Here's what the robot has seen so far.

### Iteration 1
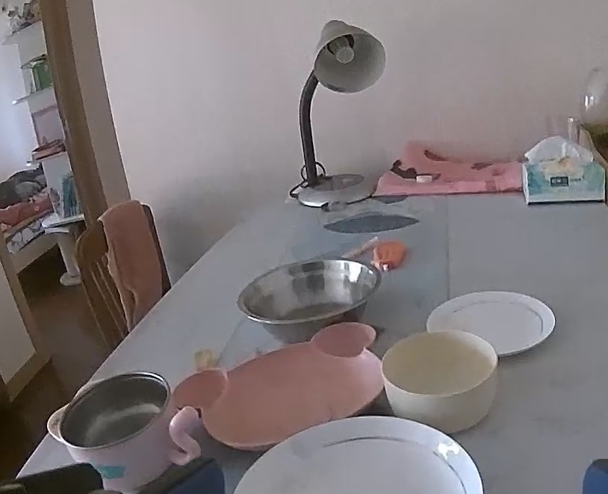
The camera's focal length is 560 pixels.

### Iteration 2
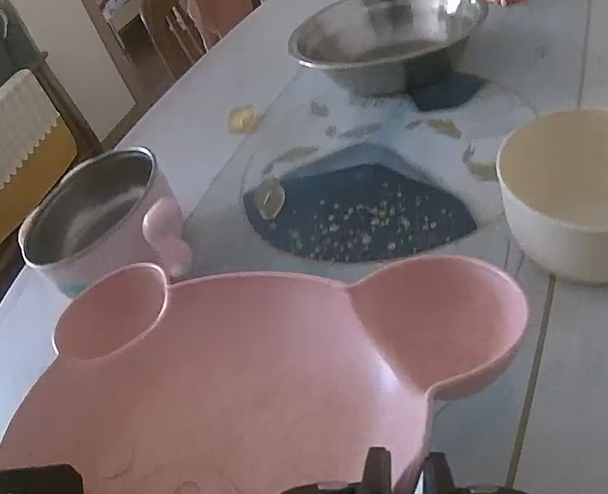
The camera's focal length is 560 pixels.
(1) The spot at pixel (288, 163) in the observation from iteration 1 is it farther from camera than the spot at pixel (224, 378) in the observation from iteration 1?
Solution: yes
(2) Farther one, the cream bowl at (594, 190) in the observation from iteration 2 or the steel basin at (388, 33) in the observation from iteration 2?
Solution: the steel basin
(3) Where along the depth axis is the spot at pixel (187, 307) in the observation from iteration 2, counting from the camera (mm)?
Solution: 245 mm
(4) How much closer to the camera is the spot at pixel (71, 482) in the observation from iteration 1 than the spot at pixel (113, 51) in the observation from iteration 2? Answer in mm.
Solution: 2182 mm
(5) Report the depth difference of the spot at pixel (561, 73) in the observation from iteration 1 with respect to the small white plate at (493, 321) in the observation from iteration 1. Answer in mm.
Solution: 587 mm
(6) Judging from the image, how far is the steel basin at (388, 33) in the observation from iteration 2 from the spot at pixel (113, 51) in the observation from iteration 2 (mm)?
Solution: 2155 mm
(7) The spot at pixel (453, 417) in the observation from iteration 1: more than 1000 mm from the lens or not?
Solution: no
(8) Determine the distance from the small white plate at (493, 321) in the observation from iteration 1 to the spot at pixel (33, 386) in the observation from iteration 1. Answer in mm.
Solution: 2326 mm
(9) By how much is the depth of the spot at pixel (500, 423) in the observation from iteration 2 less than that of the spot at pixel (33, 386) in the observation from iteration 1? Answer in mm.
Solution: 2086 mm
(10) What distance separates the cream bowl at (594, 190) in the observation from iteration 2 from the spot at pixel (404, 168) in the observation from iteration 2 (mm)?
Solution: 147 mm
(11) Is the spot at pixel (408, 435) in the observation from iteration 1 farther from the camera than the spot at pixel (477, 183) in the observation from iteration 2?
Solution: yes
